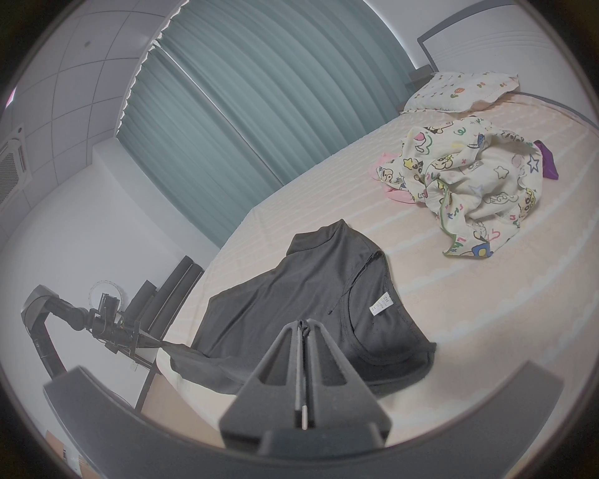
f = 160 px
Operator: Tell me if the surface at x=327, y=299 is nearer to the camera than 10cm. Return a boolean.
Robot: False
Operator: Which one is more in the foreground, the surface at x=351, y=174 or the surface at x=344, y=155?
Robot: The surface at x=351, y=174.
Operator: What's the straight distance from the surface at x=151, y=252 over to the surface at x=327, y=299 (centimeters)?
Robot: 254cm.
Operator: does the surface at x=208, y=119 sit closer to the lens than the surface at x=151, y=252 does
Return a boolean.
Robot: True
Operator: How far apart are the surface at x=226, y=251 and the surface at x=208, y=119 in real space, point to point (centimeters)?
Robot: 145cm.
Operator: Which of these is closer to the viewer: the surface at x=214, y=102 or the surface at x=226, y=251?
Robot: The surface at x=226, y=251.
